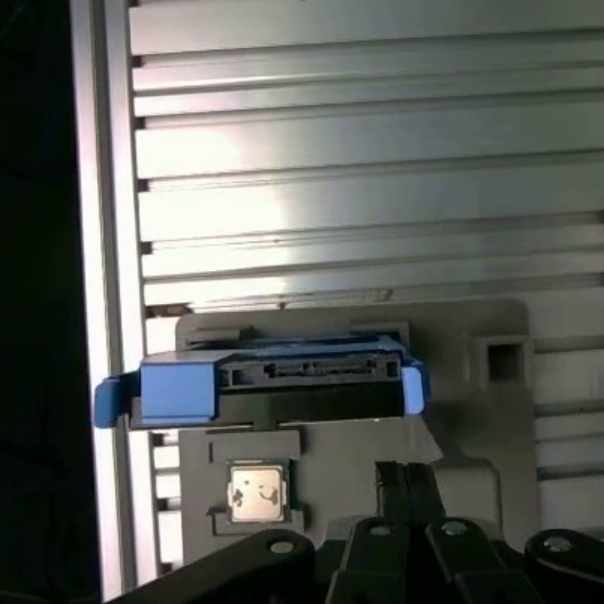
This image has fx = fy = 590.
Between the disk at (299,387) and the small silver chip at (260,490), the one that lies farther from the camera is the small silver chip.
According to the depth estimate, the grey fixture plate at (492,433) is 14 inches from the camera.
